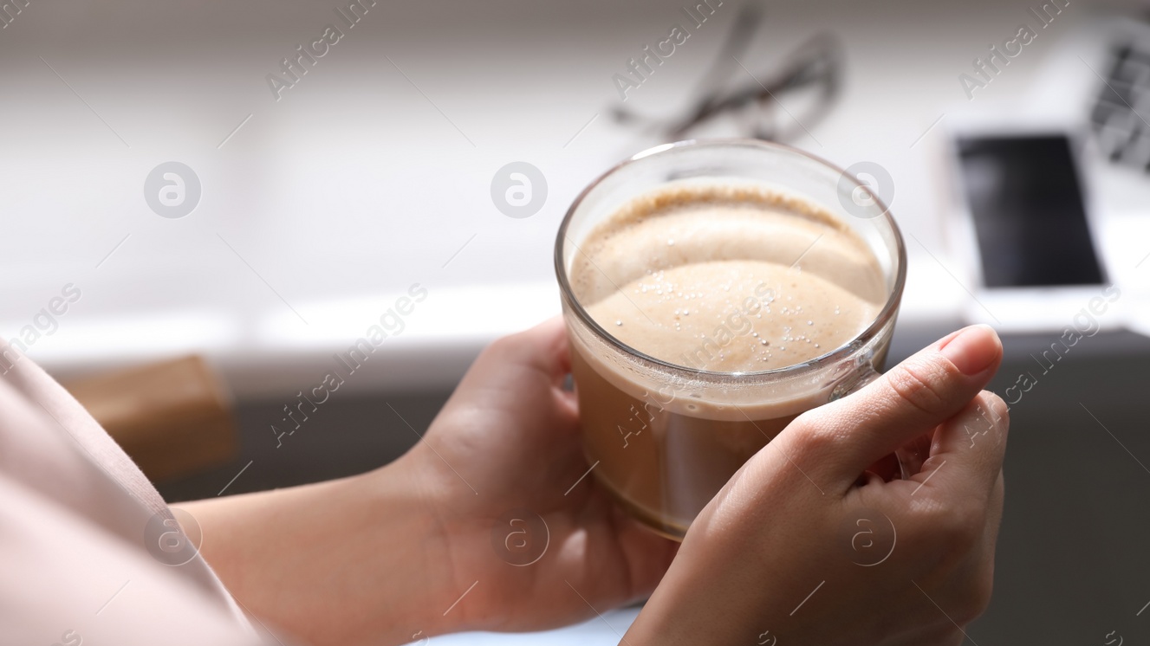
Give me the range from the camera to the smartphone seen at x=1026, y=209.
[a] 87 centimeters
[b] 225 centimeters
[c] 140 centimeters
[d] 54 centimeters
[d]
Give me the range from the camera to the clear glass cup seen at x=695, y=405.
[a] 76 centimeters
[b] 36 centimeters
[b]
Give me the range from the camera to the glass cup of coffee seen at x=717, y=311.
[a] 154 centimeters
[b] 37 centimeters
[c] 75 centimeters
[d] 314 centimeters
[b]
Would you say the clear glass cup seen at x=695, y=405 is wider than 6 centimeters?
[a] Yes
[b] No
[a]
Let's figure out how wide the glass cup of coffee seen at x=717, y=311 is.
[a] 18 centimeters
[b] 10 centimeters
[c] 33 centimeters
[b]
